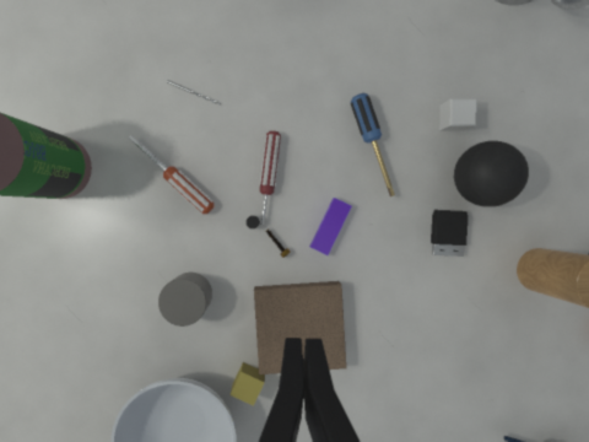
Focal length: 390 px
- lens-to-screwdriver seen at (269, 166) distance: 403 millimetres
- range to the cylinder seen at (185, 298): 377 millimetres
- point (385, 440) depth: 436 millimetres
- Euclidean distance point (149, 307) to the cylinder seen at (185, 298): 67 millimetres
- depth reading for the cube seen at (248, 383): 398 millimetres
